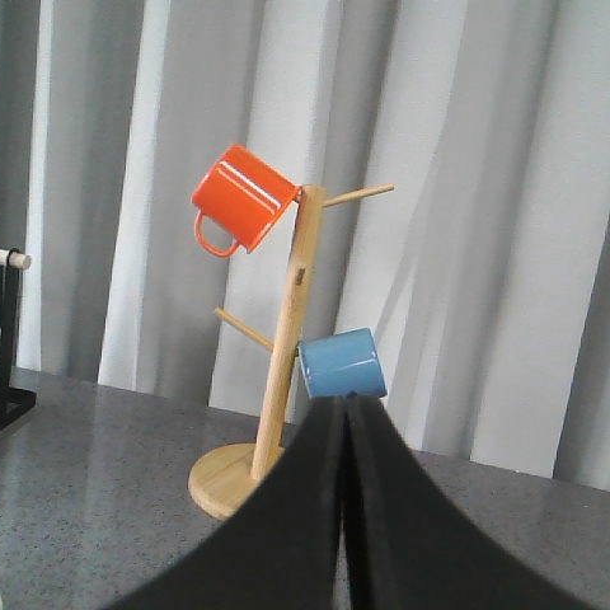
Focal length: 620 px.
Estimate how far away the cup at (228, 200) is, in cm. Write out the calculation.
Real span ≈ 6.6 cm
Edges: (202, 181), (267, 230)
Span in pixels = sqrt((267 - 202)^2 + (230 - 181)^2) = 81 px
Distance = focal length * real span / span in pixels = 620 * 6.6 / 81 = 50.5 cm
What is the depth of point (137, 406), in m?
0.716
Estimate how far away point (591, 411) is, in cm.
72.1
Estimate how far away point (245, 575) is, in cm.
6.1
